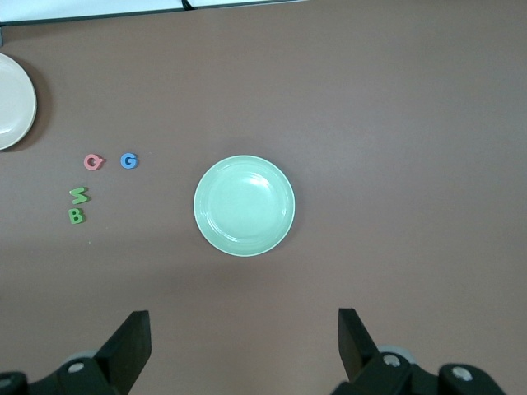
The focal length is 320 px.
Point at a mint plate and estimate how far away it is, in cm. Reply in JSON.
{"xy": [244, 205], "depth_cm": 63.9}
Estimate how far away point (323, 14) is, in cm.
62.6
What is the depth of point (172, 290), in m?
0.656
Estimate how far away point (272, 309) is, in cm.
65.2
